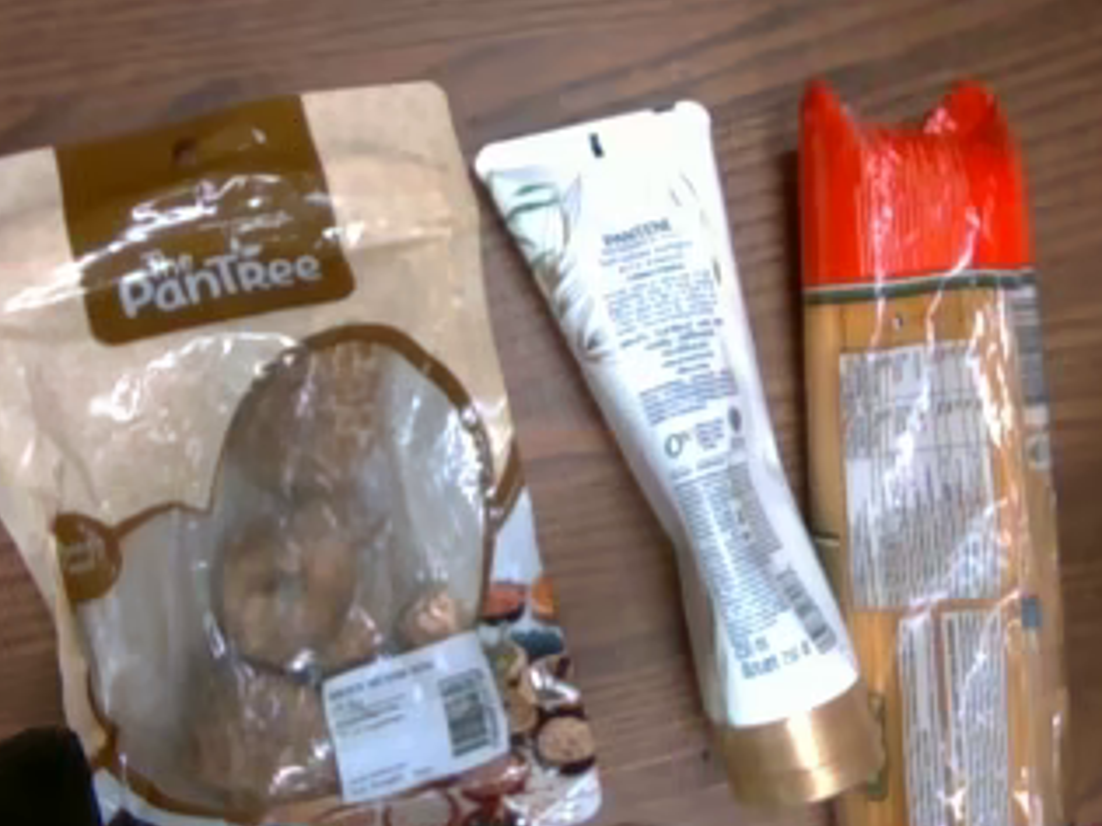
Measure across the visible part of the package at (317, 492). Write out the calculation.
Actual span ≈ 13.3 cm
Edge pixels: (30, 569), (513, 441)
Apparent span = √((513 − 30)² + (569 − 441)²) = 500 px
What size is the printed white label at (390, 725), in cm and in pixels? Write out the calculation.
Actual span ≈ 4.7 cm
Edge pixels: (333, 744), (496, 692)
Apparent span = √((496 − 333)² + (744 − 692)²) = 171 px
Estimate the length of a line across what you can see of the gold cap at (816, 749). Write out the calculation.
Actual span ≈ 4.3 cm
Edge pixels: (732, 777), (875, 730)
Apparent span = √((875 − 732)² + (777 − 730)²) = 151 px
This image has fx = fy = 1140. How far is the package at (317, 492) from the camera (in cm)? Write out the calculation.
Depth = focal length × actual span / apparent span = 1140 × 13.3 / 500 = 30.3 cm
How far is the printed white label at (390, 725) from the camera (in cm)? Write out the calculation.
Depth = focal length × actual span / apparent span = 1140 × 4.7 / 171 = 31.3 cm
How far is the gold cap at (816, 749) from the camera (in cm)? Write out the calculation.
Depth = focal length × actual span / apparent span = 1140 × 4.3 / 151 = 32.5 cm
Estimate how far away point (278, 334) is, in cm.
31.4
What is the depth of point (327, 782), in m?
0.315
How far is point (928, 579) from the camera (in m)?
0.348
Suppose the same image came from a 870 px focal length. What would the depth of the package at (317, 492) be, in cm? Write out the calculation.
Depth = focal length × actual span / apparent span = 870 × 13.3 / 500 = 23.1 cm
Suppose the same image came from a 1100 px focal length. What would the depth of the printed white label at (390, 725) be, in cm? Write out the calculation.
Depth = focal length × actual span / apparent span = 1100 × 4.7 / 171 = 30.2 cm
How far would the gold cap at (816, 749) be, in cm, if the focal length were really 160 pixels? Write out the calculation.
Depth = focal length × actual span / apparent span = 160 × 4.3 / 151 = 4.6 cm
